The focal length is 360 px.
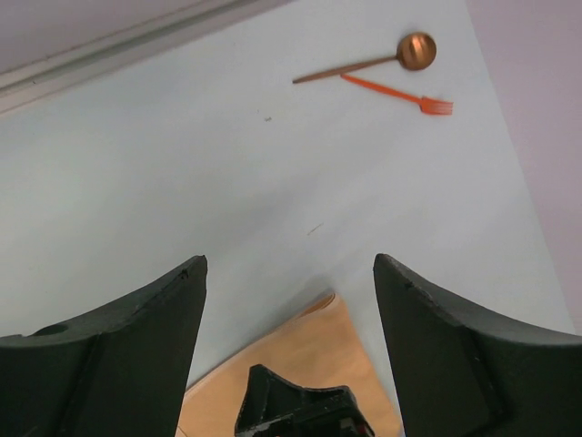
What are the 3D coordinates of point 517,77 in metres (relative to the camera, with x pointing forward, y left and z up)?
(0.507, -0.330, 0.202)

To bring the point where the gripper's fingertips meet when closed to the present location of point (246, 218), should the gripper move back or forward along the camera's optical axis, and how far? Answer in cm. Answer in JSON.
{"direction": "forward", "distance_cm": 23.5}

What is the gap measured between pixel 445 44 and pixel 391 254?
0.307m

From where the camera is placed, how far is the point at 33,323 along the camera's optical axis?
307mm

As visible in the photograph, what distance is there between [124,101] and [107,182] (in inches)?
3.06

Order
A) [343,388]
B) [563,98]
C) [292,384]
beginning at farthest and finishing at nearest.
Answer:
[563,98] > [292,384] > [343,388]

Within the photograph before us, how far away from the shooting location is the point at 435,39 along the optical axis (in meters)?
0.487

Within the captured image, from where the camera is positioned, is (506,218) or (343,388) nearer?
(343,388)

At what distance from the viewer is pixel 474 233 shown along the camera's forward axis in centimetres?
53.4

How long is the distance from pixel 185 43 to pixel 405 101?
0.928 feet

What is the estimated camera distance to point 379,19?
447 millimetres

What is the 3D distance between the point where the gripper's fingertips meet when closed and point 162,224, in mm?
236

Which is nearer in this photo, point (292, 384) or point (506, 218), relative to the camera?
point (292, 384)

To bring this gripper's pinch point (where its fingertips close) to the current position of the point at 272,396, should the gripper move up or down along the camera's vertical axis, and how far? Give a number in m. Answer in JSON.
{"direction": "down", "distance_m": 0.136}

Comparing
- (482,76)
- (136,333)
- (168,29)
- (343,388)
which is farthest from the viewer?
(482,76)

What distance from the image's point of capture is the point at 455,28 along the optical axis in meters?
0.503

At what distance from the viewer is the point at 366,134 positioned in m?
0.446

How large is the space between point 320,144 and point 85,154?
9.62 inches

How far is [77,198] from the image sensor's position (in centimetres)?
31.8

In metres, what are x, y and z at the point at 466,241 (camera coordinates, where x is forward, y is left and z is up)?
(0.528, -0.266, -0.037)

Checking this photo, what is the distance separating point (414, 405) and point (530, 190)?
610 millimetres

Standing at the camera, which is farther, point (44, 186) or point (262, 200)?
point (262, 200)

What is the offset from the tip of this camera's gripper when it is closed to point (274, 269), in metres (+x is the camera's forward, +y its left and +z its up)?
(0.250, 0.017, -0.041)

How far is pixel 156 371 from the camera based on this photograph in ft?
0.313

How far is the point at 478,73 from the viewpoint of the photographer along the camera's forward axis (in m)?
0.526

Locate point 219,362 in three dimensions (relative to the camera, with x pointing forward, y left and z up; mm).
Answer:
(376, 77, -156)

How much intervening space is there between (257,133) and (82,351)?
344mm
